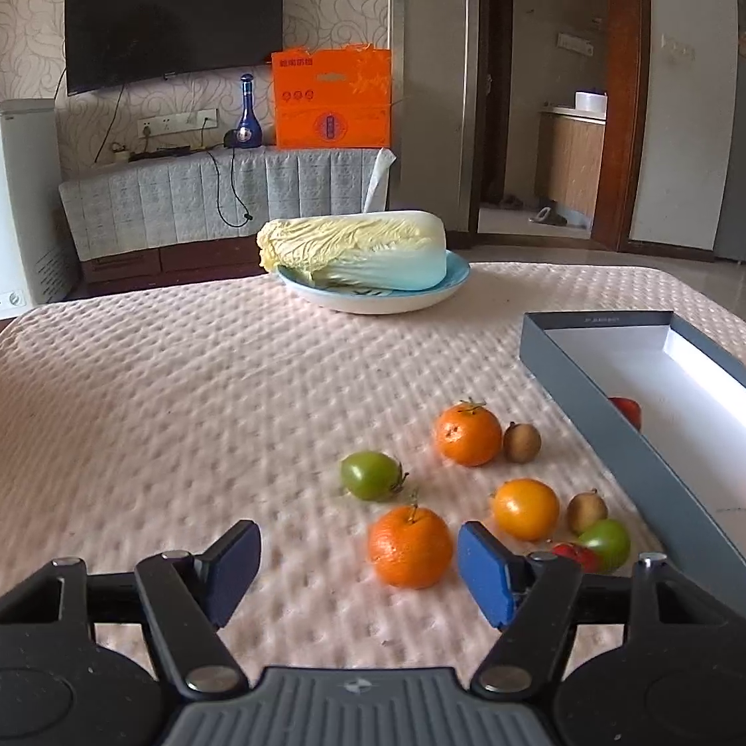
(1) Camera-wise, the grey box or the yellow-orange fruit at (x=526, y=508), which is closer?
Solution: The yellow-orange fruit.
(2) To grasp the green fruit at (x=369, y=475), what opening width is needed?
Solution: 35 millimeters.
(3) What's the 3D distance the covered TV stand at (x=229, y=199) to the yellow-orange fruit at (x=526, y=508)?
Solution: 1658 millimeters.
(4) What is the distance between the camera and the cabbage?
Solution: 466 millimeters.
